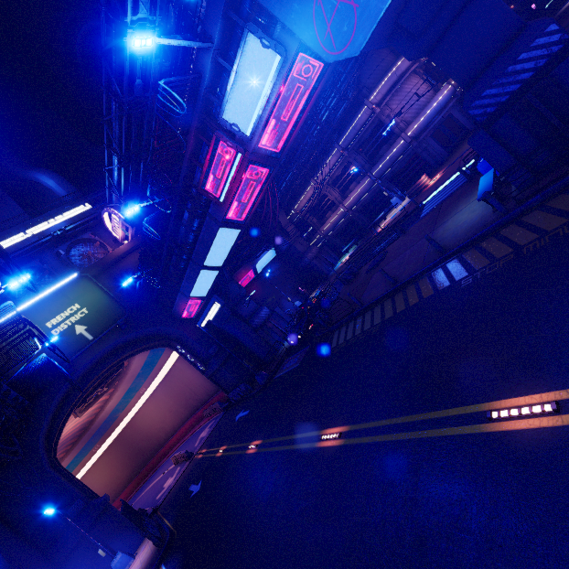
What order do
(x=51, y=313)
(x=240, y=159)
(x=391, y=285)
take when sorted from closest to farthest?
(x=240, y=159), (x=391, y=285), (x=51, y=313)

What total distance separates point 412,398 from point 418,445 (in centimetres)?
149

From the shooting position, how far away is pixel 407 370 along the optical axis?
9165mm

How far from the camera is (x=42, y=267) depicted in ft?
90.3

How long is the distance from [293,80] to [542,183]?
9.54 m

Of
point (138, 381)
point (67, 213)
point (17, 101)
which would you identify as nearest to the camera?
point (67, 213)

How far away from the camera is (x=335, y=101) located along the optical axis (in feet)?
71.6

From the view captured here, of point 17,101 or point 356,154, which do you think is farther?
point 17,101

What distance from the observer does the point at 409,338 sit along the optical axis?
10434mm

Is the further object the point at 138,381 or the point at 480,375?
the point at 138,381

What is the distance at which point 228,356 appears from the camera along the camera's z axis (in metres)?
28.8

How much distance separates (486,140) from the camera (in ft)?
34.5

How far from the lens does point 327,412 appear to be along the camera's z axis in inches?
459

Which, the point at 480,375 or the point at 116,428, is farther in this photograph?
the point at 116,428

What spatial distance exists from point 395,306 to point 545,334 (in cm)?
734

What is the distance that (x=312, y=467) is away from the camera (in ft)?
32.0

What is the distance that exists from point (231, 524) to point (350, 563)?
24.5ft

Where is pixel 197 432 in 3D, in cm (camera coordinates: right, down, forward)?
(-1080, 1827, 3634)

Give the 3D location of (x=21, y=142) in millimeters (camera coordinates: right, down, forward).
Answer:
(-41764, -22613, 46363)

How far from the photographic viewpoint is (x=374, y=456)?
7.71m

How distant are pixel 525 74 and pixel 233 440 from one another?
76.4 feet

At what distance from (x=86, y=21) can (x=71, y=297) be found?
39.4 meters

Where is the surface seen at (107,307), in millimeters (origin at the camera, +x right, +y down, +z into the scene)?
(-15554, 2041, 25753)
